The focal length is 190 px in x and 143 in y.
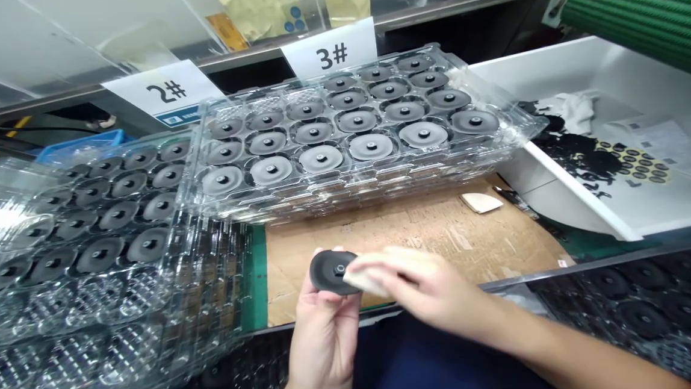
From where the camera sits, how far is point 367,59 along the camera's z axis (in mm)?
439

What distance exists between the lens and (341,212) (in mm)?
382

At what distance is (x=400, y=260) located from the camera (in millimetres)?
158

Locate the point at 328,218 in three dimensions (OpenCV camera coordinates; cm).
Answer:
(-3.4, 6.3, 38.6)

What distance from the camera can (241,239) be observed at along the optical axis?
0.38m

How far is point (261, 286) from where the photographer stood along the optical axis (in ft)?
1.17

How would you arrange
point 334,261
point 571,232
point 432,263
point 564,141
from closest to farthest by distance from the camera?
point 432,263 < point 334,261 < point 571,232 < point 564,141

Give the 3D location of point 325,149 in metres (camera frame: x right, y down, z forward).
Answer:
(-0.028, -0.088, 0.270)

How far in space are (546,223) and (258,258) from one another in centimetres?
52.6

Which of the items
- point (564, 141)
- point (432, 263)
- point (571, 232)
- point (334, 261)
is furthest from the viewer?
point (564, 141)

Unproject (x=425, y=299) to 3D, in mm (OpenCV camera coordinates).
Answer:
(61, 106, 142)

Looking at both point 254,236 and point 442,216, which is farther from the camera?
point 254,236

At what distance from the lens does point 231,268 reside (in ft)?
1.07

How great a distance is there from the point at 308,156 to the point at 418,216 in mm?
249

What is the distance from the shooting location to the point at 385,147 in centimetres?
25.5

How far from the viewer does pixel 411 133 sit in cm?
25.4

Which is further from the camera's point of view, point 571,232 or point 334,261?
point 571,232

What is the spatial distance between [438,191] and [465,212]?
6.9 cm

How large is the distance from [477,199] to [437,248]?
0.14m

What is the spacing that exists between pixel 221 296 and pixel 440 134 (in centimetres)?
44.5

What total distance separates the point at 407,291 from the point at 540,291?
59.9cm

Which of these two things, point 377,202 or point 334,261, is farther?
point 377,202

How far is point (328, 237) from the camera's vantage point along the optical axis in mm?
370
